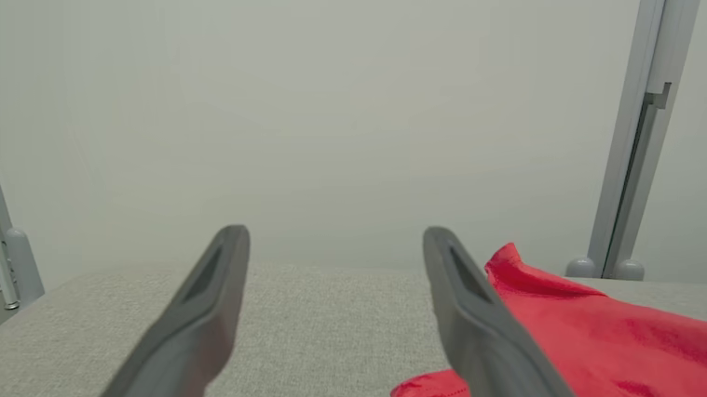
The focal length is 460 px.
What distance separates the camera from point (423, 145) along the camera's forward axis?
2.195ft

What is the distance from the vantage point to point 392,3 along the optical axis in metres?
0.60

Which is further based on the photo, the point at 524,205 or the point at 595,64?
the point at 524,205

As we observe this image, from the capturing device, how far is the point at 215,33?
64.9cm

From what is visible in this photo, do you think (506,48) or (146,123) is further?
(146,123)

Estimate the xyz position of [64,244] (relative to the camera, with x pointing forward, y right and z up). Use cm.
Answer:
(83.5, -53.5, -8.6)

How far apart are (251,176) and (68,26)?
0.35 metres

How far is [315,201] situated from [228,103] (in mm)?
198

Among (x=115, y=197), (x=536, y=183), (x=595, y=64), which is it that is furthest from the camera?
(x=115, y=197)

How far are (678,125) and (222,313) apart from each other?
0.71m

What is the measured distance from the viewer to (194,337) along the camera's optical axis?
0.07 metres

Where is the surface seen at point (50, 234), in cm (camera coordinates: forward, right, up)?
(82.9, -55.7, -6.6)

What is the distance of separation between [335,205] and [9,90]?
0.56m

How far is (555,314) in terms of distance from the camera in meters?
0.33

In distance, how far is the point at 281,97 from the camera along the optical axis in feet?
2.20

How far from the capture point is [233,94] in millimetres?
680

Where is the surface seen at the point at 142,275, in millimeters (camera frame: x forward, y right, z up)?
(447, -208, -76)

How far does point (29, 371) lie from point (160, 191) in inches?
19.01

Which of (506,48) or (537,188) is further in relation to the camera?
(537,188)

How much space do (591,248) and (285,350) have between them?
1.832 ft

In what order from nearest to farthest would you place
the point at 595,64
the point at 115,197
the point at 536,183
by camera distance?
the point at 595,64, the point at 536,183, the point at 115,197

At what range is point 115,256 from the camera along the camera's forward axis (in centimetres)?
82.1

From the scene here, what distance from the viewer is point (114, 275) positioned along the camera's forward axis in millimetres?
451
